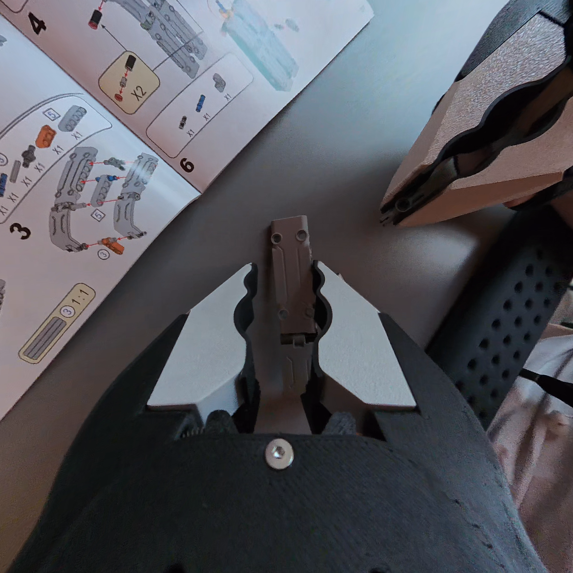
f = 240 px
**Question:** camera to the grey table at pixel [356, 155] distance pls
I need it in mm. Tell me briefly.
**Answer:** The camera sees the grey table at pixel [356, 155] at a depth of 177 mm.

**Question:** Tell me whether pixel [26, 34] is closer to the camera than pixel [182, 484]. (yes/no)
**Answer:** no

**Question:** Say the depth of pixel [250, 68]. I need it in mm. Tell me briefly.
**Answer:** Relative to the camera, pixel [250, 68] sits at a depth of 142 mm.

**Question:** Is pixel [348, 317] further back in the scene than pixel [350, 50]? (yes/no)
**Answer:** no

